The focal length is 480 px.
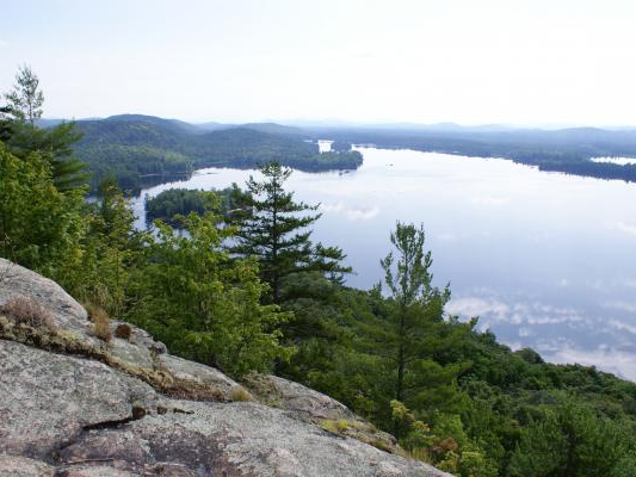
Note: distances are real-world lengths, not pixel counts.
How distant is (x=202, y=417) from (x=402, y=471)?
6.59 ft

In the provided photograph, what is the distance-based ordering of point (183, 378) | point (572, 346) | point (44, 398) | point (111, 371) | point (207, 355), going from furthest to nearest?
point (572, 346) → point (207, 355) → point (183, 378) → point (111, 371) → point (44, 398)

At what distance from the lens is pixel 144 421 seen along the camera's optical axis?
4253 mm

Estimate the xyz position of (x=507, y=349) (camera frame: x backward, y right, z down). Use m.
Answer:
(-55.04, 22.25, 13.09)

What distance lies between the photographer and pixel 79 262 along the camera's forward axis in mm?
9592

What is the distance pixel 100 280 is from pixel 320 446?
725 cm

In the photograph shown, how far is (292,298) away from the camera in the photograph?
18634 mm

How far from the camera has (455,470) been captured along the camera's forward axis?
8309mm

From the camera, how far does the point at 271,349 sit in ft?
32.9

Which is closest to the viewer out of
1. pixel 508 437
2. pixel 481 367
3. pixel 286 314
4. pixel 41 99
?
pixel 286 314

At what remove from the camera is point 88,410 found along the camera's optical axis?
4061 mm

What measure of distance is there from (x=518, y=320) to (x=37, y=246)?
63761 millimetres

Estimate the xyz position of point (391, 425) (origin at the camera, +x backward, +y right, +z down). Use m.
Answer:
(-16.05, 2.51, 6.34)

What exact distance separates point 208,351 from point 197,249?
1.99m

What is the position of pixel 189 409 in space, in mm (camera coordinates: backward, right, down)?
(-4686, -1257, 1674)

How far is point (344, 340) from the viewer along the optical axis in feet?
59.2

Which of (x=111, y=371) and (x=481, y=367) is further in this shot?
(x=481, y=367)

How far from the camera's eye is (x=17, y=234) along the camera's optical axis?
9.26m

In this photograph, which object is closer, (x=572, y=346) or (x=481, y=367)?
(x=481, y=367)

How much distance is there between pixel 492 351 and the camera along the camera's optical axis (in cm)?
5210

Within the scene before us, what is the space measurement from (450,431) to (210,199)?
1137 cm

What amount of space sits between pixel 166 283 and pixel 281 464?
6.28m

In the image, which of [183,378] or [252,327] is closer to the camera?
[183,378]
